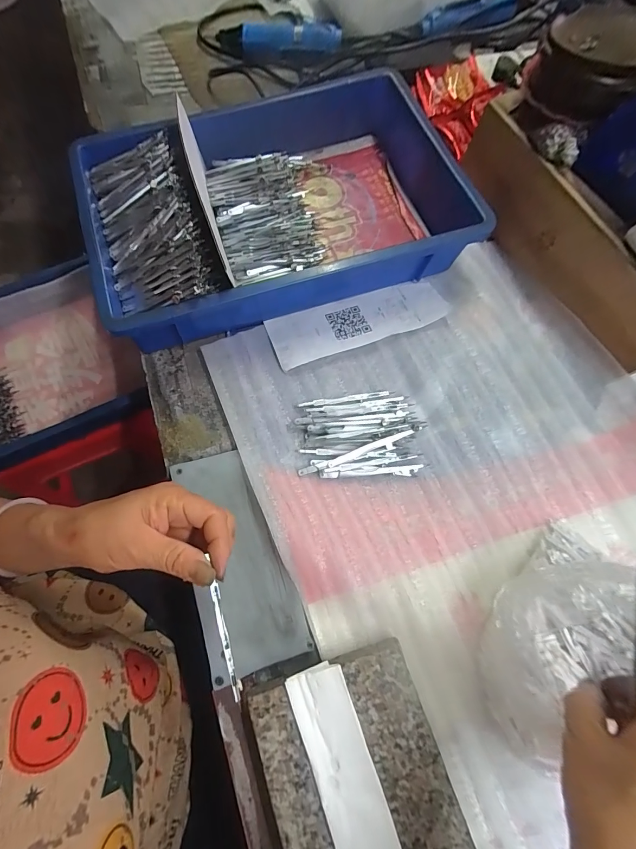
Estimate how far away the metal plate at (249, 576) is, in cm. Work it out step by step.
Endpoints: (212, 455), (263, 670)
Actual size: about 20.9 cm
Size in pixels = sqrt((263 - 212)^2 + (670 - 455)^2) = 221 px
Focal length: about 360 px
Distance = focal length * actual size / size in pixels = 360 * 20.9 / 221 = 34.0 cm
